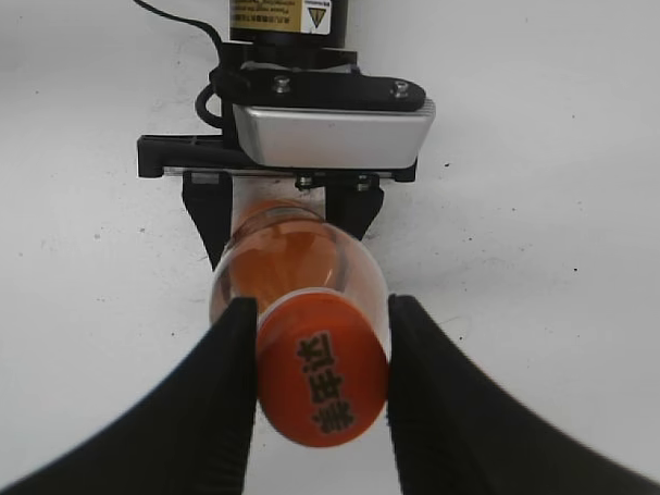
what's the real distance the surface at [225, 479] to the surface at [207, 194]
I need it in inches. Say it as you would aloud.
Eight inches
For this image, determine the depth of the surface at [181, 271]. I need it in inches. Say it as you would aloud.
Thirteen inches
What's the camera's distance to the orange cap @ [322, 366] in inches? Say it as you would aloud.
Four inches
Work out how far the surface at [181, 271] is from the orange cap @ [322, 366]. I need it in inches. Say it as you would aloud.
Ten inches
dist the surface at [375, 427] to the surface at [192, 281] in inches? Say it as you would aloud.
Six inches
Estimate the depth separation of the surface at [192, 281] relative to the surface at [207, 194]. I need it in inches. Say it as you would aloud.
Three inches
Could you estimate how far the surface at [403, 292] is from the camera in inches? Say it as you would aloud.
Fourteen inches
